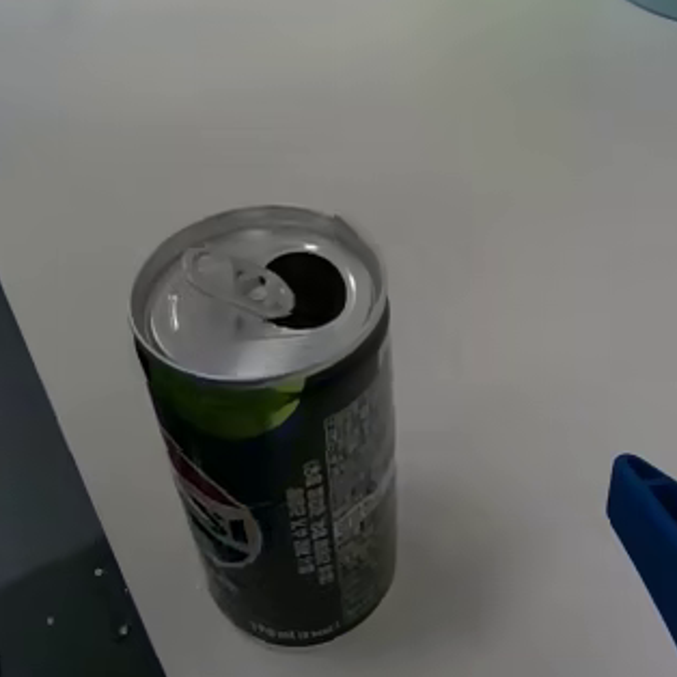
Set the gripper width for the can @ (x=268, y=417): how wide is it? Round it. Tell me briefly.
From the image, the width of the can @ (x=268, y=417) is estimated at 0.05 meters.
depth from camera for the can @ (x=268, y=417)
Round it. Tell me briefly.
The can @ (x=268, y=417) is at a depth of 0.16 meters.
